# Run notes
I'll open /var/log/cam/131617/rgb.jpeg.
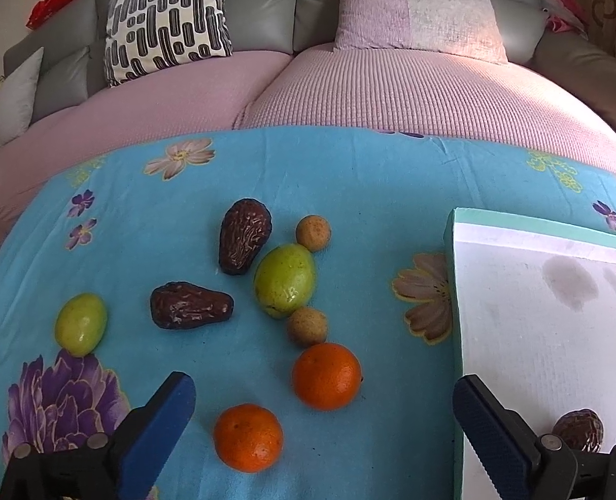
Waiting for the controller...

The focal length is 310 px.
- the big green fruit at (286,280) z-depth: 18.1 cm
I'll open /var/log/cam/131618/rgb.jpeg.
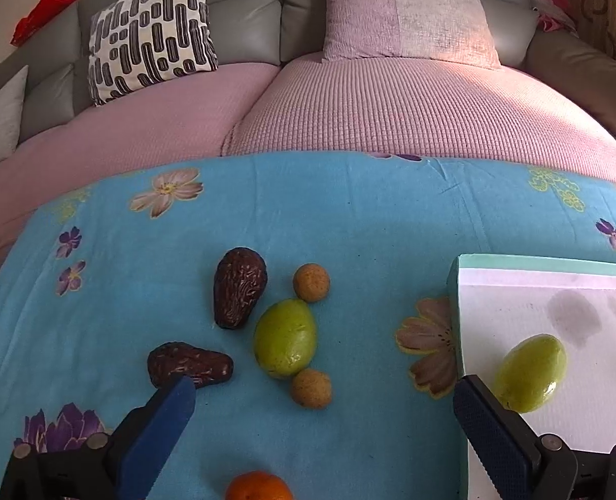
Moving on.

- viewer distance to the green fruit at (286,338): 16.9 cm
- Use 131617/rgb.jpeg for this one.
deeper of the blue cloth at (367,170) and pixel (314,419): the blue cloth at (367,170)
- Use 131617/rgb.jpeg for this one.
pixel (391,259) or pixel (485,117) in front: pixel (391,259)
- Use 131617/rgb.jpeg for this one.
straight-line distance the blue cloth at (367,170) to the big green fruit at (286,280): 15.2 cm
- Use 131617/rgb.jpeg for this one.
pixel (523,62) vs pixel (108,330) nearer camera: pixel (108,330)
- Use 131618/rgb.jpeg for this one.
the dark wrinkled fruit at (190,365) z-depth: 17.0 cm
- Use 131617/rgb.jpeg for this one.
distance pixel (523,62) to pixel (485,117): 58.9 cm
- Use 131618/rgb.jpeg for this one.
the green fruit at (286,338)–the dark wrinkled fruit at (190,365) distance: 6.3 cm
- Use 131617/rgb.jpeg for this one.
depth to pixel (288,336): 18.5 cm
